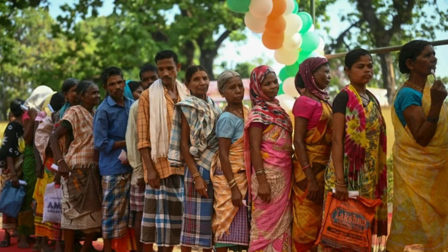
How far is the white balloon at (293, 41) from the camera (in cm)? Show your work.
Opposite edges: (283, 41), (302, 41)
Actual span ~ 25.3 cm
Span in the image = 302 - 283 = 19 px
Focal length ~ 590 px
Distance = focal length * actual span / span in the image = 590 * 25.3 / 19 = 785.6 cm
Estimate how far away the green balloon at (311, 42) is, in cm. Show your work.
Opposite edges: (310, 31), (310, 52)
Actual span ~ 30.0 cm
Span in the image = 52 - 31 = 21 px
Distance = focal length * actual span / span in the image = 590 * 30.0 / 21 = 842.9 cm
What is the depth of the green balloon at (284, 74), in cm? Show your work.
Opposite edges: (285, 67), (282, 81)
Actual span ~ 22.9 cm
Span in the image = sqrt((285 - 282)**2 + (81 - 67)**2) = 14 px
Distance = focal length * actual span / span in the image = 590 * 22.9 / 14 = 965.1 cm
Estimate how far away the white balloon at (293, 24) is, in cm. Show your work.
Opposite edges: (291, 13), (291, 36)
Actual span ~ 30.4 cm
Span in the image = 36 - 13 = 23 px
Distance = focal length * actual span / span in the image = 590 * 30.4 / 23 = 779.8 cm
